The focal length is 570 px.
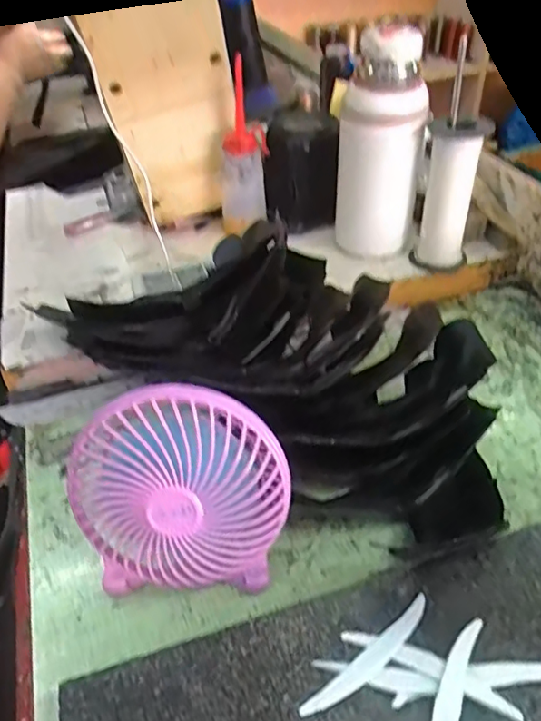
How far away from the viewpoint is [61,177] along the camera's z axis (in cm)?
87.8

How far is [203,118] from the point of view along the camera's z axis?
0.617 m

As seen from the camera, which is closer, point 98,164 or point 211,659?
point 211,659

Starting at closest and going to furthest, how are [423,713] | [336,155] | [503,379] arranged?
[423,713], [503,379], [336,155]

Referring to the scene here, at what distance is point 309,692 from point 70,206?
2.067 feet

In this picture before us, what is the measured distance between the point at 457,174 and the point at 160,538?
424mm

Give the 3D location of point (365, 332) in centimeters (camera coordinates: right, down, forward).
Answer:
(7.6, -2.2, 46.1)

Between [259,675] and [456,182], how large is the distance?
45.4cm

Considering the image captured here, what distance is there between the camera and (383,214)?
0.611 m

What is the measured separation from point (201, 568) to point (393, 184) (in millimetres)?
419

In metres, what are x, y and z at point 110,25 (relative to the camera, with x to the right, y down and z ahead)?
(-0.144, -0.301, 0.517)

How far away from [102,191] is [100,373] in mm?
373

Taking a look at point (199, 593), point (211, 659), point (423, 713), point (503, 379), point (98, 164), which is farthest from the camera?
point (98, 164)

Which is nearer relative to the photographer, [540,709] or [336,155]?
[540,709]

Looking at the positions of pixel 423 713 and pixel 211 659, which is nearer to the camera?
pixel 423 713

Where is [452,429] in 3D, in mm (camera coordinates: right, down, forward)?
(131, 49, 414)

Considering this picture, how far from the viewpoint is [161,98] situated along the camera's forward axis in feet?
2.004

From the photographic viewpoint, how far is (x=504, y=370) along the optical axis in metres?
0.523

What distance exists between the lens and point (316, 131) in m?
0.614

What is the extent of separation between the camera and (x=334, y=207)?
2.121 ft

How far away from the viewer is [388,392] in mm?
478

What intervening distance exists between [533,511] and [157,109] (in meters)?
0.526

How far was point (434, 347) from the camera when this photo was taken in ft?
1.484
